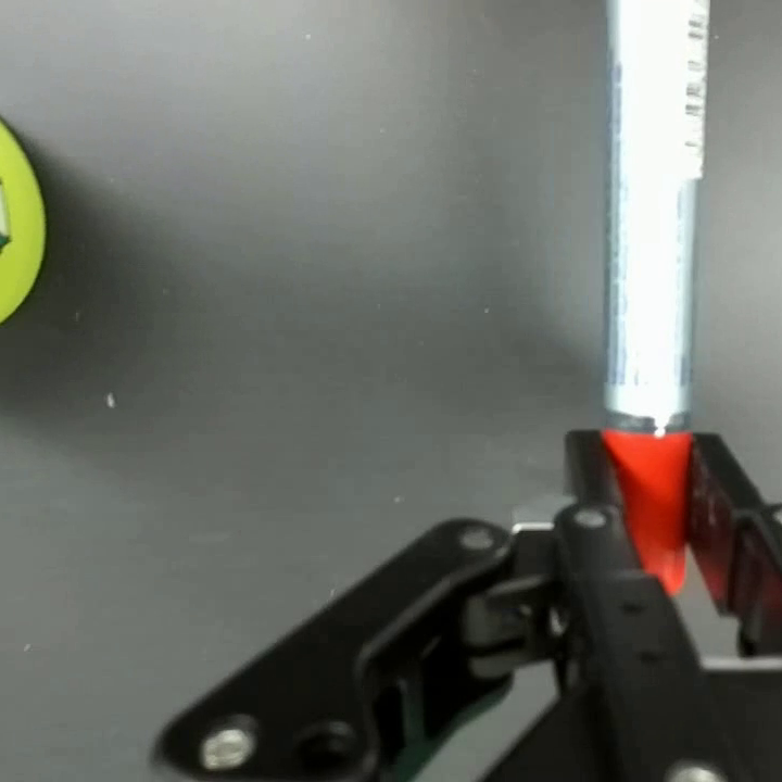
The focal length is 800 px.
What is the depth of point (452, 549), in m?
0.117
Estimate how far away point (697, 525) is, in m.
0.160
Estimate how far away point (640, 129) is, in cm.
14.5
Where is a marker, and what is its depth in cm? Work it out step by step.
Pixel: (650, 251)
Edge pixels: (607, 295), (692, 295)
Apparent size = 692 - 607 = 85 px
Physical size ~ 1.6 cm
Distance from the camera = focal length * physical size / apparent size = 800 * 1.6 / 85 = 15.1 cm
